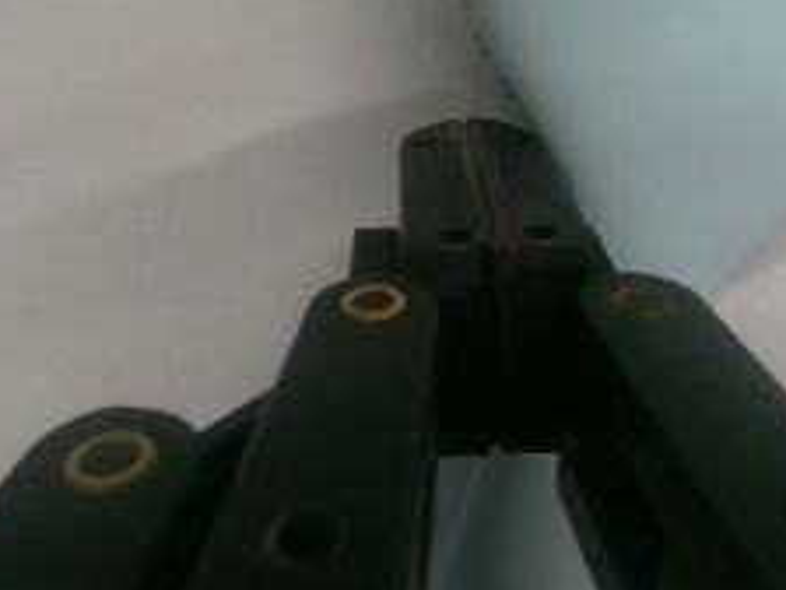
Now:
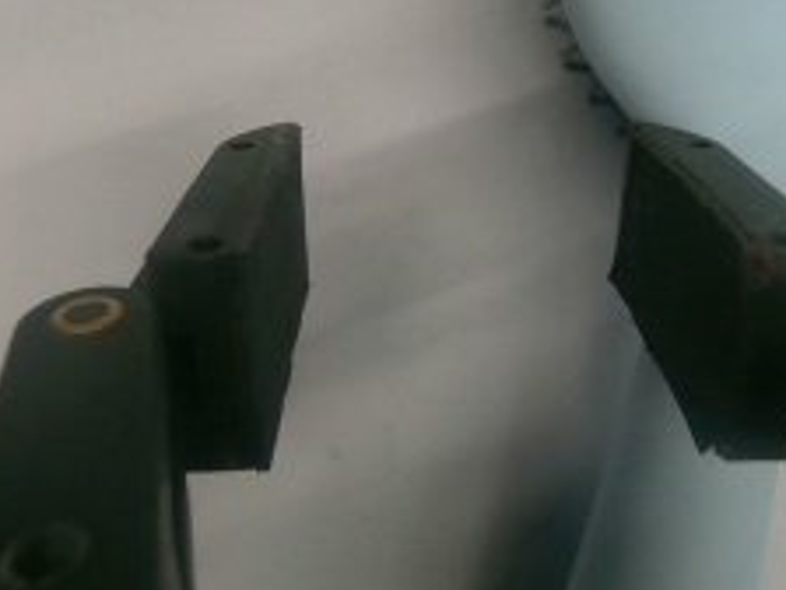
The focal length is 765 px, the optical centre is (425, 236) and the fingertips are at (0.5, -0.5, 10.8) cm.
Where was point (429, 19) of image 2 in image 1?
[346, 42]
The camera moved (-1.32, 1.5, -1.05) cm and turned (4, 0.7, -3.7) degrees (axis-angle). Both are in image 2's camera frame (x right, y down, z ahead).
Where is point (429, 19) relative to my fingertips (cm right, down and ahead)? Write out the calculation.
Match in image 1: (346, 42)
Lens distortion: small
Without the rotation = (346, 42) rotated by (-4, -0.7, 3.7) degrees = (349, 93)
Parallax in x = 349 - 429 = -80 px
Pixels from centre = 349 - 425 = -76 px
Depth = (focal length * move right - pixels from centre * move ahead) / parallax = (765 * (-1.32) - (-76) * (-1.05)) / (-80) = (-1009.8 - 79.8) / (-80) = -1089.6 / (-80) = 13.6 cm
Right of the camera = (x - centre x) * depth / focal length = (429 - 425) * 13.6 / 765 = 0.1 cm
Down from the camera = (y - centre y) * depth / focal length = (19 - 236) * 13.6 / 765 = -3.9 cm
Offset = (right, down, depth) - fingertips = (0.1, -3.9, 13.6) - (0.5, -0.5, 10.8) = (-0.4, -3.4, 2.8) cm
Between the fingers? no
